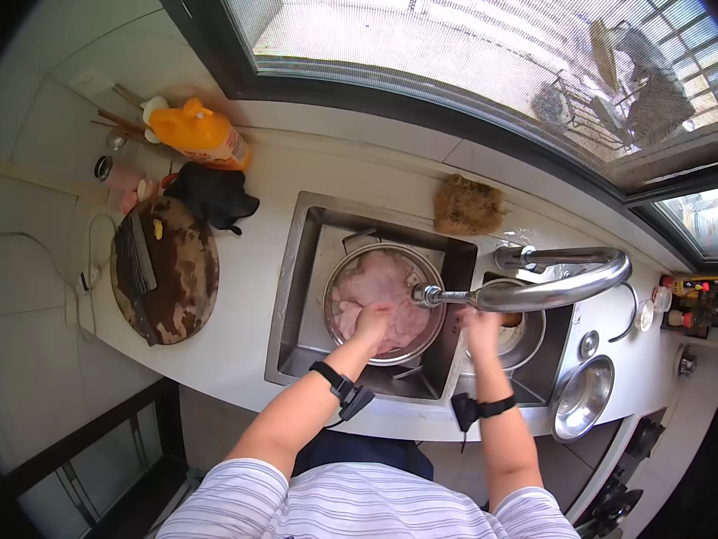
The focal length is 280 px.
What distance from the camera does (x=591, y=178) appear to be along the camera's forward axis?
327 mm

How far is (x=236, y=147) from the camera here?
1.405 ft

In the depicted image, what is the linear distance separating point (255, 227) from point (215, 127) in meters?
0.229

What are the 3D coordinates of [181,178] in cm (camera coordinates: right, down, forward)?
(-38.7, -19.4, 48.4)

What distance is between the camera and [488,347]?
16.43 inches

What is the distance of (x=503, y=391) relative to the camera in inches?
14.88

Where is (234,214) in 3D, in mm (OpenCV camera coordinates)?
(-249, -108, 502)

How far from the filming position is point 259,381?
1.754 feet

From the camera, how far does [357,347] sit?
1.450 ft

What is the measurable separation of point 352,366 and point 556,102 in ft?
2.019

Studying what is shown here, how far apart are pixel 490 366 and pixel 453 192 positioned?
1.053 feet

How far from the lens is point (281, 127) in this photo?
0.478 metres

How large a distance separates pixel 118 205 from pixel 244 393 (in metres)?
0.573

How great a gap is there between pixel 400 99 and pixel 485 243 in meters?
0.361

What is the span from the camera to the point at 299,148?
0.502 m

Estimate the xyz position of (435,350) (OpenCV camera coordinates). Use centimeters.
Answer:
(19.2, 20.7, 66.3)

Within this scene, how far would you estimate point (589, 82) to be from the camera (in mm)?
350
